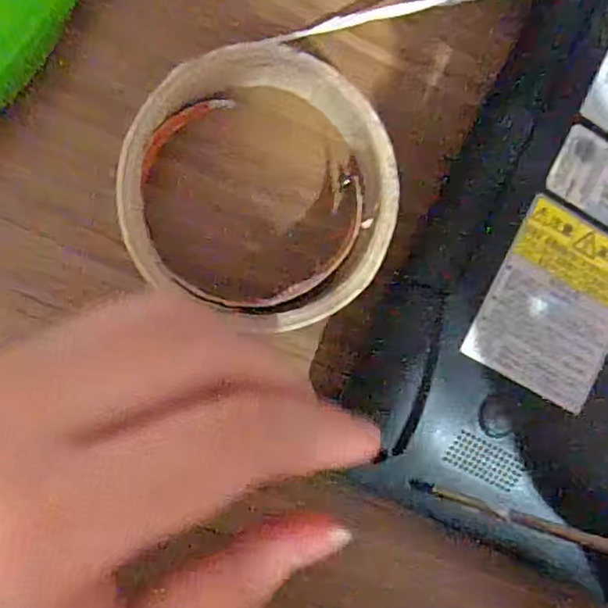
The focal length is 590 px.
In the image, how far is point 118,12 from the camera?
19.1cm

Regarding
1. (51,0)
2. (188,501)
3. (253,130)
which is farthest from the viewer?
(253,130)

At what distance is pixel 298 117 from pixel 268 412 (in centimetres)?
12.5

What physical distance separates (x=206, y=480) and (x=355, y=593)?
0.136m

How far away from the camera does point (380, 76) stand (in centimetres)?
21.2

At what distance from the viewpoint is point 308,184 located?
0.679 feet

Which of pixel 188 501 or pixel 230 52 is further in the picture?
pixel 230 52

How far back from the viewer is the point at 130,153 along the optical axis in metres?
0.174

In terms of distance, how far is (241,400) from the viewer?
4.39 inches

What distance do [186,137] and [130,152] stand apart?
0.091ft

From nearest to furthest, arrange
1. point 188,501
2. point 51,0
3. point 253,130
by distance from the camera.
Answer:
point 188,501 < point 51,0 < point 253,130

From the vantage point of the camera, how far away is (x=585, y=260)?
0.185 m

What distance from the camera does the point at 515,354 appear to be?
181 mm

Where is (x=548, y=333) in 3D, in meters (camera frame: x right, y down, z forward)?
(0.076, 0.009, 0.183)

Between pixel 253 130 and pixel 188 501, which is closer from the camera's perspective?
pixel 188 501

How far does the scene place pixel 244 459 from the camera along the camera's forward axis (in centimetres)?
10.9

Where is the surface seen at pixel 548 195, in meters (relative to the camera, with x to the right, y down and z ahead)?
(0.076, -0.033, 0.182)

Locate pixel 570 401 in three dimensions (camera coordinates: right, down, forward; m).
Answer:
(0.083, 0.030, 0.184)

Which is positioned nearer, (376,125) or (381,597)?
(376,125)

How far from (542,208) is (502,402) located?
0.061 meters

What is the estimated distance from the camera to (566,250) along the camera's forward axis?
184 millimetres

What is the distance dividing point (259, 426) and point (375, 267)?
0.295 ft
